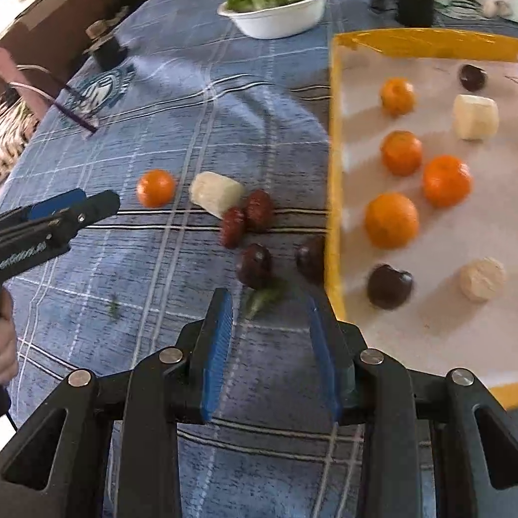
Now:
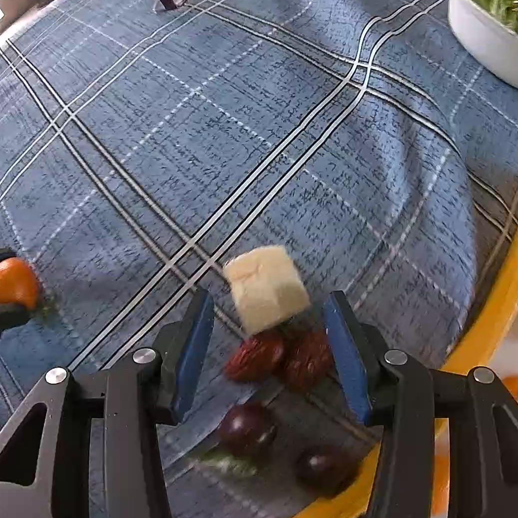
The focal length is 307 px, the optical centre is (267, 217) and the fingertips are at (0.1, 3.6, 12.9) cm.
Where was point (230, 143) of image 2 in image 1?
[166, 161]
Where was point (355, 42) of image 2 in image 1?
[199, 81]
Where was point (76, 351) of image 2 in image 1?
[141, 314]
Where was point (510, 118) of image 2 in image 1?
[306, 49]
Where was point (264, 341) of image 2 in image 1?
[228, 212]
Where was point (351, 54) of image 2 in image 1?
[200, 88]
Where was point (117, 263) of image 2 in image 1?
[139, 248]
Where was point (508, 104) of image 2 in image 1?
[300, 44]
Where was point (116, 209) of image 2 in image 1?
[126, 228]
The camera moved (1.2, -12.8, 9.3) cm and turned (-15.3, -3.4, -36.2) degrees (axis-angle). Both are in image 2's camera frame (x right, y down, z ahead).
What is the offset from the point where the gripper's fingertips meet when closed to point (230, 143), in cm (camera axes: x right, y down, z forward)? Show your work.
In image 1: (166, 161)
Lens distortion: small
Corrected for the turn = (166, 161) rotated by (15.3, 3.4, 36.2) degrees = (259, 26)
Shift in y = 26 − 143 = -117 px
Pixels from centre = 26 − 217 = -191 px
Depth = (focal length × move down − pixels from centre × move ahead) ÷ shift = (307 × (-12.8) − (-191) × 9.3) ÷ (-117) = (-3929.6 − (-1776.3)) ÷ (-117) = -2153.3 ÷ (-117) = 18.4 cm
Right of the camera ≈ -2.3 cm
Down from the camera ≈ -4.6 cm
Offset = (right, down, depth) − fingertips = (-2.3, -4.6, 18.4) − (0.1, 3.6, 12.9) = (-2.4, -8.2, 5.5) cm
If I closed now, would that point be between the fingertips? no
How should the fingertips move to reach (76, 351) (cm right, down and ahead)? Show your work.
In image 1: (141, 314)
Lens distortion: too large to triangulate
Depth ≈ 13.9 cm
Right of the camera ≈ -11.0 cm
Down from the camera ≈ 7.7 cm
Offset = (right, down, depth) − fingertips = (-11.0, 7.7, 13.9) − (0.1, 3.6, 12.9) = (-11.1, 4.1, 1.0) cm
If I closed now, would that point be between the fingertips? no
